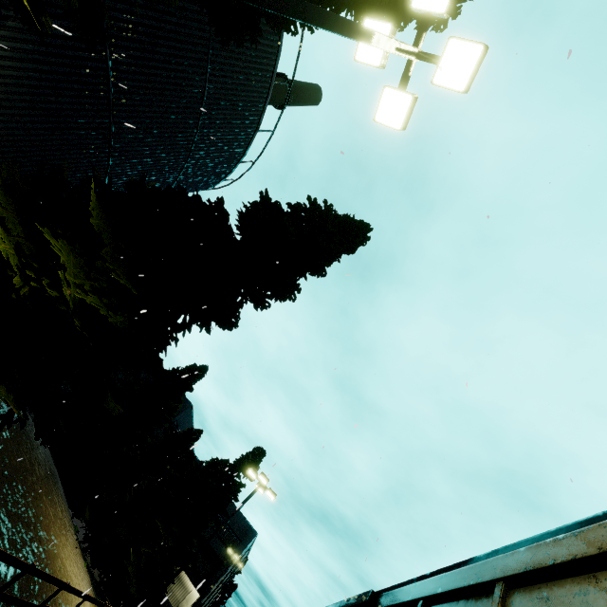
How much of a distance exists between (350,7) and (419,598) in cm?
1318

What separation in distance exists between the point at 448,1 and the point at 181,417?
46314mm

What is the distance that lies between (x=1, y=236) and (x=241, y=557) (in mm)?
60916

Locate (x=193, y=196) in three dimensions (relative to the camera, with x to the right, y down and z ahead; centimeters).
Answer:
(-317, -306, 870)

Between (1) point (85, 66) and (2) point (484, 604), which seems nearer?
(2) point (484, 604)

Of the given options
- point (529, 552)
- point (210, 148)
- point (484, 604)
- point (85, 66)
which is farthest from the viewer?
point (210, 148)

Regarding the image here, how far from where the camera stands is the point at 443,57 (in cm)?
537

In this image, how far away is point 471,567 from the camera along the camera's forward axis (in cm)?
279

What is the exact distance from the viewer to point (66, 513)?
1919 centimetres

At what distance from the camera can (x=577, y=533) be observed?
2012 millimetres

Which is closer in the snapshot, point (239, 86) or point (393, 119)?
point (393, 119)

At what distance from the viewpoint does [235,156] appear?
47.6 ft

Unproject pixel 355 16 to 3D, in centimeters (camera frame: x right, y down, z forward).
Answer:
(164, -910, 962)

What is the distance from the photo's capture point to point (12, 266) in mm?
6633

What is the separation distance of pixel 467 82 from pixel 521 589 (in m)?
6.79

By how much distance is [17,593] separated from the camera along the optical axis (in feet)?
27.7

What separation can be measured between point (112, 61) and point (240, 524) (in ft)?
182

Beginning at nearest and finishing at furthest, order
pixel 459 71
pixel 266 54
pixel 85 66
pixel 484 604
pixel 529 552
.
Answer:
pixel 529 552, pixel 484 604, pixel 459 71, pixel 85 66, pixel 266 54

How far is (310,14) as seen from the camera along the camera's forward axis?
140 inches

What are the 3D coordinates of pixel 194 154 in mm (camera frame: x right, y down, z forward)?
(-4526, -6225, 12648)

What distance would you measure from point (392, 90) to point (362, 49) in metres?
1.04

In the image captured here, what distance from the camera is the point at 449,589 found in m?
2.88

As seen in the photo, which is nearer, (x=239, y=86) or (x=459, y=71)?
(x=459, y=71)
